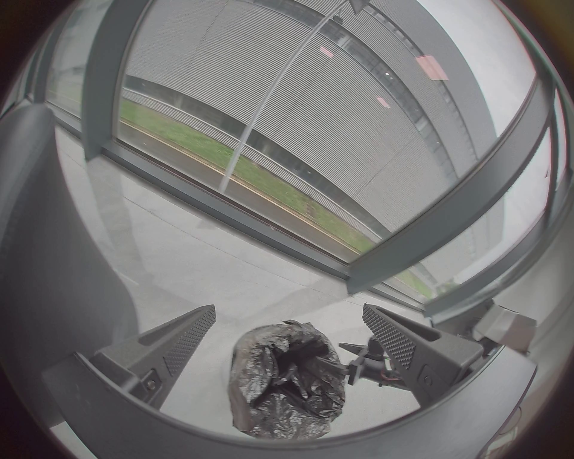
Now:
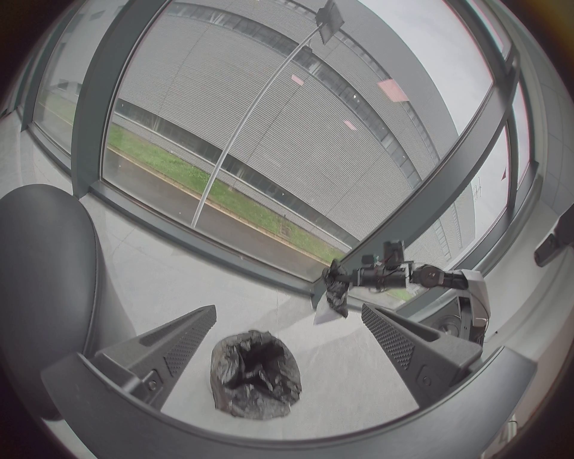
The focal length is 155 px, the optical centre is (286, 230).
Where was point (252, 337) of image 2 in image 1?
[292, 333]
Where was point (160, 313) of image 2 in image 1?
[171, 289]
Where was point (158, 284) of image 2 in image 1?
[172, 253]
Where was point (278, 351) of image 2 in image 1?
[320, 350]
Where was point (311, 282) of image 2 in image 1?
[347, 263]
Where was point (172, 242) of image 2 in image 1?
[193, 206]
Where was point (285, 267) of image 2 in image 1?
[321, 243]
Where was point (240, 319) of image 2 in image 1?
[268, 301]
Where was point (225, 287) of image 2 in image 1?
[252, 261]
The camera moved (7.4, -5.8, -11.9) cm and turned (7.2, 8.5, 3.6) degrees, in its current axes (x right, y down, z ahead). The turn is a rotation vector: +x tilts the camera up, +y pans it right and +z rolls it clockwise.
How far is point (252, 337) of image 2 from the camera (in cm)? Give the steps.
Match in image 1: (292, 333)
Lens distortion: too large to triangulate
Estimated depth ≈ 34.4 cm
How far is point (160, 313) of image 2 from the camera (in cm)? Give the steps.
Match in image 1: (171, 289)
Lens distortion: too large to triangulate
Estimated depth ≈ 40.4 cm
